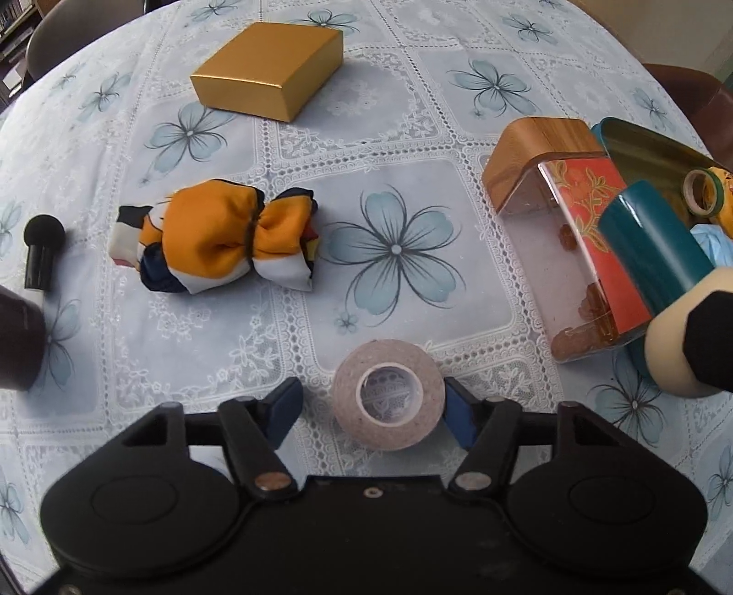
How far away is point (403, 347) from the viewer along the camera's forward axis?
144 mm

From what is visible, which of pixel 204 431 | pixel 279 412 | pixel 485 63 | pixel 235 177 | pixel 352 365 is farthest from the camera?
pixel 485 63

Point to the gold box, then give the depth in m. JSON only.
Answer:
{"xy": [268, 71], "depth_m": 0.186}

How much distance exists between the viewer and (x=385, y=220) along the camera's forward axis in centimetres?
19.7

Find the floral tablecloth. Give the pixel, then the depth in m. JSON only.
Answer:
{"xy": [399, 137], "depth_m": 0.216}

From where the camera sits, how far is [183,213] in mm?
143

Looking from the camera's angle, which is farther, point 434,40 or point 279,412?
point 434,40

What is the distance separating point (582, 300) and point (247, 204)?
0.200 metres

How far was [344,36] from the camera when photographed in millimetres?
256

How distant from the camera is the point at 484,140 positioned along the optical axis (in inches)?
8.69

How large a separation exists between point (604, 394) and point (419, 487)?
17.7cm

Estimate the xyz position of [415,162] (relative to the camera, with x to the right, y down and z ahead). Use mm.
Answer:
(26, -91, 211)

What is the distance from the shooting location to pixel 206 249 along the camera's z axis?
5.70 inches

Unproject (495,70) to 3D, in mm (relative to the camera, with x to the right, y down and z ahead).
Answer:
(111, -213, 250)

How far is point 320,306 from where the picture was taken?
181 mm

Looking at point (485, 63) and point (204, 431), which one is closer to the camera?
point (204, 431)

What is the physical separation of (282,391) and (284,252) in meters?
0.066

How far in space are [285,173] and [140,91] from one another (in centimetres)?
22.0

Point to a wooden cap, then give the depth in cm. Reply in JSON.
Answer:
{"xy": [540, 145], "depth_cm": 14.3}

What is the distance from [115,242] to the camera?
0.144 m
